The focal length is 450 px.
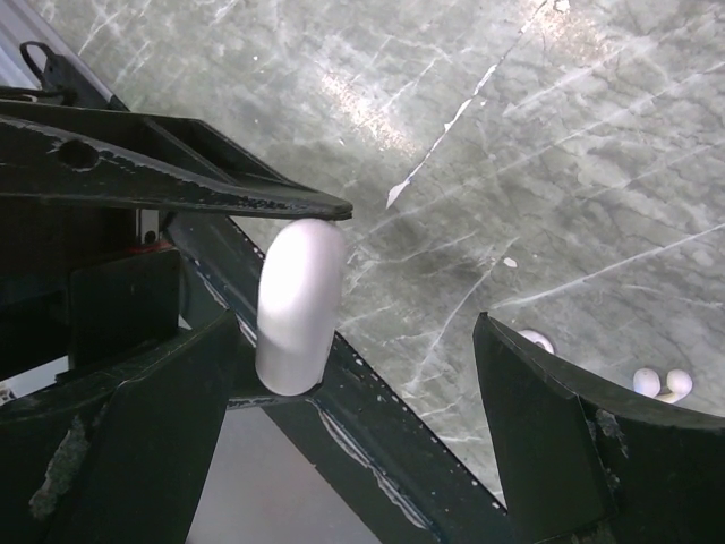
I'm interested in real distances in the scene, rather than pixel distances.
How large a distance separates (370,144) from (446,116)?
0.055m

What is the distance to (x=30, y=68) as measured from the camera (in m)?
0.438

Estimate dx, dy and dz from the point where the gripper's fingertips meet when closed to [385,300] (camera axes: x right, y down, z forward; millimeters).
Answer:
(16, 4, 174)

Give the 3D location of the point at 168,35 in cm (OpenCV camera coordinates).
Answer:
(-16.5, -19.1, 36.0)

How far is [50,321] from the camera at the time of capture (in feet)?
0.519

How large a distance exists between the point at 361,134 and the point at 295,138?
5.6 cm

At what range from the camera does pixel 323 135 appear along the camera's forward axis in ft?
1.037

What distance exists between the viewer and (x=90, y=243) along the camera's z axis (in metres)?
0.166

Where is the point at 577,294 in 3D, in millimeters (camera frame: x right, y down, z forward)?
(122, 14, 263)

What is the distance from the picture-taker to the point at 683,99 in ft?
0.719

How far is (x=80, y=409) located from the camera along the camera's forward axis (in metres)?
0.072

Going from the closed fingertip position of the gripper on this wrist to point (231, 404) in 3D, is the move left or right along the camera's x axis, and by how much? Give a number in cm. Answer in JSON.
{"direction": "left", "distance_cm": 4.5}

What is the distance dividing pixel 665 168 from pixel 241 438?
403 millimetres

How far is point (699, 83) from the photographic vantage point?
21.5 centimetres

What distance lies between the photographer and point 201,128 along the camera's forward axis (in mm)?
173

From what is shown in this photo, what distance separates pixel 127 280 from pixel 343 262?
91 millimetres

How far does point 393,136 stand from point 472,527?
0.290 metres

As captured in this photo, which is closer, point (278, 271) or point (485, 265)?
point (278, 271)

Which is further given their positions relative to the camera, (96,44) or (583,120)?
(96,44)

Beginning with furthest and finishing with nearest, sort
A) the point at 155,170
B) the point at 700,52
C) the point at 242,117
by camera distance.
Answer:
the point at 242,117 > the point at 700,52 > the point at 155,170

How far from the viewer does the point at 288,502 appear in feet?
1.371

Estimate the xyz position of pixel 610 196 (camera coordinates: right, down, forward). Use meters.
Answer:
(0.132, -0.040, 0.243)

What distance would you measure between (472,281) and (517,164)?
0.254ft

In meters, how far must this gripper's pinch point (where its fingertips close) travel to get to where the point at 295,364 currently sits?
0.025

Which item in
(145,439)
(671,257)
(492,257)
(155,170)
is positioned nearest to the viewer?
(145,439)

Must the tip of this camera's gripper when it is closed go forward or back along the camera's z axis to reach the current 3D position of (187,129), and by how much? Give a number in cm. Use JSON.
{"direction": "forward", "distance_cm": 2.4}

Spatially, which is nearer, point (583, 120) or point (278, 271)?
point (278, 271)
